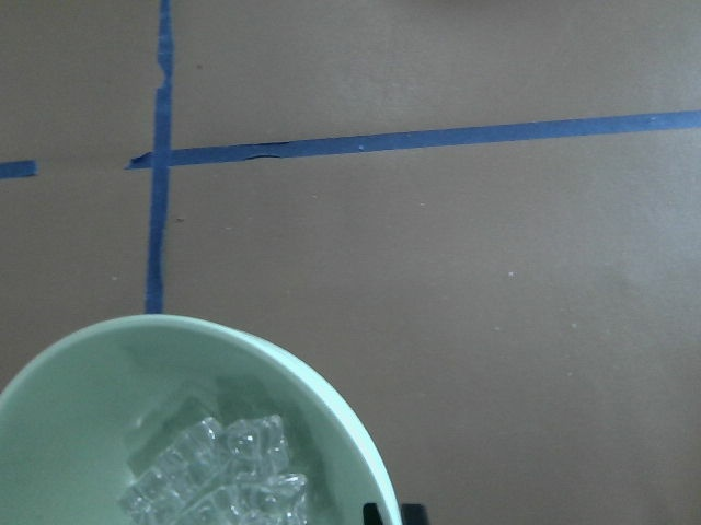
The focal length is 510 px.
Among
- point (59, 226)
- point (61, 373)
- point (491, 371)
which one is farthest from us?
point (59, 226)

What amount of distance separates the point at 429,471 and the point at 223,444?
0.104 metres

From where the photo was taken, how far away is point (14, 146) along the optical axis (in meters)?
0.293

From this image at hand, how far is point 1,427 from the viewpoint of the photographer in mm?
184

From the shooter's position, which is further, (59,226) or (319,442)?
(59,226)

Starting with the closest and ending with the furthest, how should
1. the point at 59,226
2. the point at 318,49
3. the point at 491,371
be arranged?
the point at 491,371 < the point at 59,226 < the point at 318,49

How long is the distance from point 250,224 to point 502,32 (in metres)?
0.188

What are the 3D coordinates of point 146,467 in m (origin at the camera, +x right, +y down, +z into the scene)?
(-0.081, 0.082, 0.200)

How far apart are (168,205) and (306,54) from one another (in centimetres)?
12.0

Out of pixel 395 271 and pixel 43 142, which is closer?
pixel 395 271

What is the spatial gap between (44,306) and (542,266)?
0.876 feet

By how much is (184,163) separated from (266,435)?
0.537 ft

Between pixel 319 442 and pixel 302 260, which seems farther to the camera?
pixel 302 260

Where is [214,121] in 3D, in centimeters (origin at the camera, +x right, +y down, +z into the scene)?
(-8.0, -8.0, 29.3)

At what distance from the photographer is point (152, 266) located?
0.274 meters

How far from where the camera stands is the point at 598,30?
30.1 centimetres

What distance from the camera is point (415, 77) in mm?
296

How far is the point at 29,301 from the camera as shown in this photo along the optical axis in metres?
0.272

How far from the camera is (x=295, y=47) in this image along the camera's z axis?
0.991ft

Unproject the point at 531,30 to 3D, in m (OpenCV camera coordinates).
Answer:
(0.107, -0.138, 0.301)

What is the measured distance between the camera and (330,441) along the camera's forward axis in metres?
0.200

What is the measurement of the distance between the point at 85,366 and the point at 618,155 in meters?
0.283

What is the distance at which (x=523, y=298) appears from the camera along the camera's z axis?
265mm
